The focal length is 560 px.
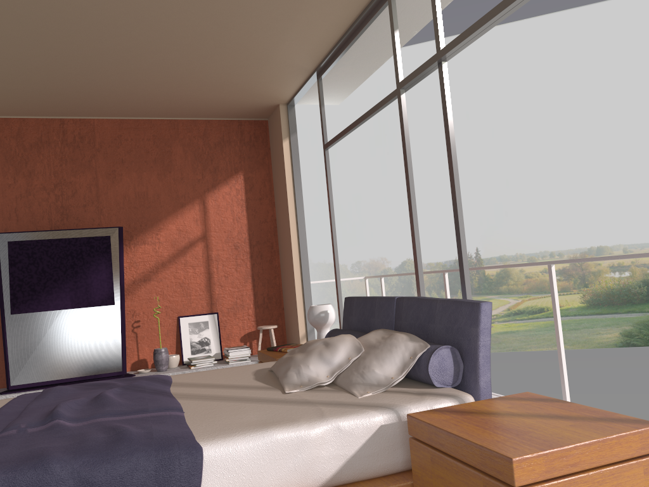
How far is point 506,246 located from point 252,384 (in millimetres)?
20108

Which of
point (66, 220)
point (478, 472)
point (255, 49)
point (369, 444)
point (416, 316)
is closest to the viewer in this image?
point (478, 472)

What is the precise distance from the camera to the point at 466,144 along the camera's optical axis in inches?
880

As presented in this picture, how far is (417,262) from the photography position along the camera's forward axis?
3.86m

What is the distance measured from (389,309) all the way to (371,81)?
71.4 ft

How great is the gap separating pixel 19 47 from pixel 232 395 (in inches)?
137

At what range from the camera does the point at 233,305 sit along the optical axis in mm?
6705

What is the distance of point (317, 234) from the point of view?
963 inches

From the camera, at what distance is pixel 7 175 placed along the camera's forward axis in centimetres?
604

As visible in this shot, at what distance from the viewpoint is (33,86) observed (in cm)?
532

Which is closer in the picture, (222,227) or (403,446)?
(403,446)

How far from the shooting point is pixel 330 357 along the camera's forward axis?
286cm

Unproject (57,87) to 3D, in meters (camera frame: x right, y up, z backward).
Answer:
(-2.56, 1.50, -5.39)

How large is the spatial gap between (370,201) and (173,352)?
58.6 feet

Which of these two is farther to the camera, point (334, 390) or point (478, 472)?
point (334, 390)

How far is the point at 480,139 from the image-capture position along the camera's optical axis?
2218 centimetres

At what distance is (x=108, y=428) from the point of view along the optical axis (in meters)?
2.15

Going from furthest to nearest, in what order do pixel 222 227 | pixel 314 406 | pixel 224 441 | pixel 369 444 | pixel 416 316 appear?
pixel 222 227, pixel 416 316, pixel 314 406, pixel 369 444, pixel 224 441

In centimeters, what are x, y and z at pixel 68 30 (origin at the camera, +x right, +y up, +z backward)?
(-195, 162, -428)

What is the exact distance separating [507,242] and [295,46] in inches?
723

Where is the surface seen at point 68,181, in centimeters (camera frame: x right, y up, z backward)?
(-283, 68, -623)

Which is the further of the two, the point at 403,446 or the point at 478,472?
the point at 403,446

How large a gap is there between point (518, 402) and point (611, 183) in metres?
21.0
